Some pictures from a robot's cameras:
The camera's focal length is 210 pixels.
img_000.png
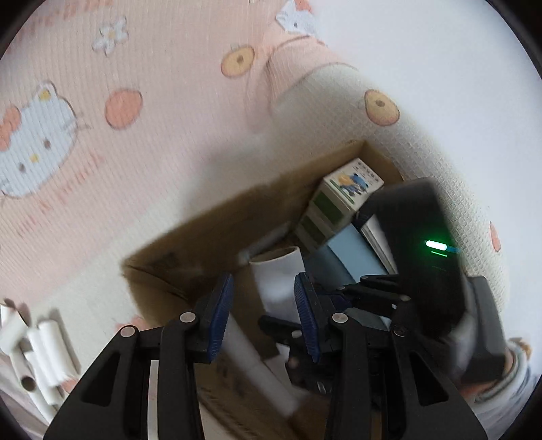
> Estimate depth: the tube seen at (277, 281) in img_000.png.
Around 15.7 centimetres.
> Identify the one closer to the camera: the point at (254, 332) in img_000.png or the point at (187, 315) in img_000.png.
The point at (187, 315) in img_000.png is in front.
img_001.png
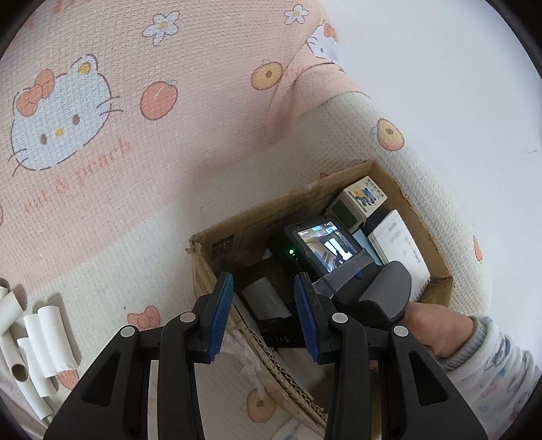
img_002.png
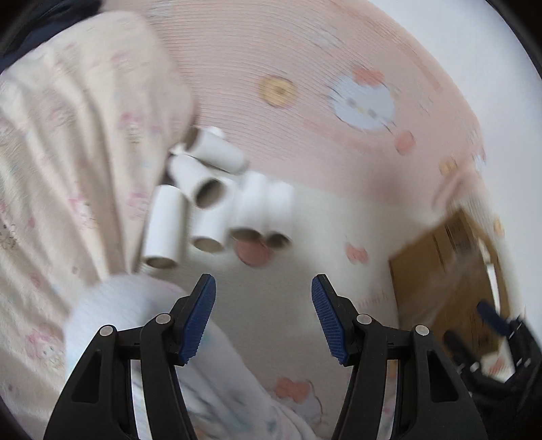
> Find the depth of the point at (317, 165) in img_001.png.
I'd say 38.2 centimetres.
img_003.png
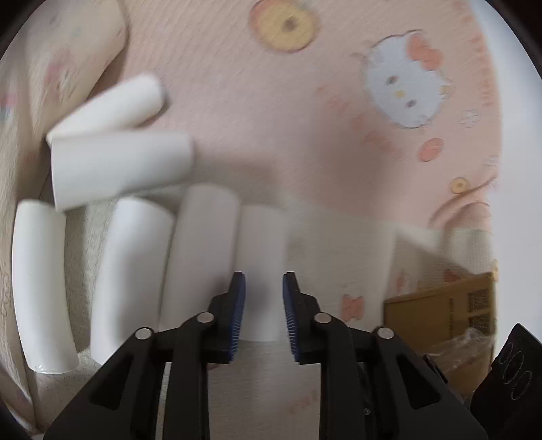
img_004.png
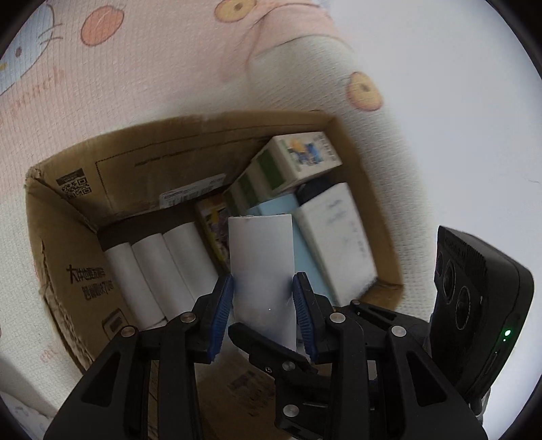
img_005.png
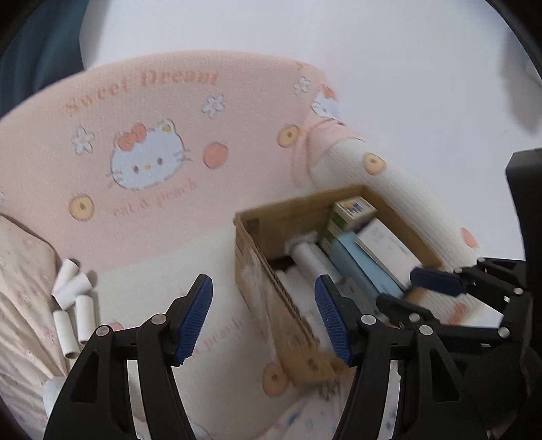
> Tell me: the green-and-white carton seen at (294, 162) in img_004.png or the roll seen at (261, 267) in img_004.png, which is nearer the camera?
Going with the roll.
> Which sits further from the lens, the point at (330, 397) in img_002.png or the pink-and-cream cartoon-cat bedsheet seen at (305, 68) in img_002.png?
It would be the pink-and-cream cartoon-cat bedsheet seen at (305, 68) in img_002.png.
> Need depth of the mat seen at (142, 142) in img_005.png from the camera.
It's 37.8 centimetres away.
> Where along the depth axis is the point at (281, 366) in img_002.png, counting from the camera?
The depth is 21.0 centimetres.
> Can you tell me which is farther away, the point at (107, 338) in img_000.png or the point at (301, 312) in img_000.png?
The more distant is the point at (107, 338) in img_000.png.
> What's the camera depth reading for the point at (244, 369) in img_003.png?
I'd say 15.4 centimetres.
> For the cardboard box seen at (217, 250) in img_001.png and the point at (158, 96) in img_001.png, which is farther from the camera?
The point at (158, 96) in img_001.png is deeper.
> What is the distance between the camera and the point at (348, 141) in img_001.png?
Its depth is about 31.6 centimetres.
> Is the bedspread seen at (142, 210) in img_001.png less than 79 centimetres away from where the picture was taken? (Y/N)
Y.
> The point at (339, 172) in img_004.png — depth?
It's about 23.4 centimetres away.
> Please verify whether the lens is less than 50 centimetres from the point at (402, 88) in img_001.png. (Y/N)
Y.
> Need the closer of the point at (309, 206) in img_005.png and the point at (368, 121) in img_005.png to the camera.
Should be the point at (309, 206) in img_005.png.
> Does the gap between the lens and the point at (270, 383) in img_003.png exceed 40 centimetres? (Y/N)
N.
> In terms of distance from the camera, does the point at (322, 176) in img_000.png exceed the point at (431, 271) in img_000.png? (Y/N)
Y.
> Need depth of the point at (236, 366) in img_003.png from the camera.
Roughly 15.1 centimetres from the viewpoint.
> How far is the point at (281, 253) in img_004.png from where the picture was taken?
It's about 11.9 centimetres away.
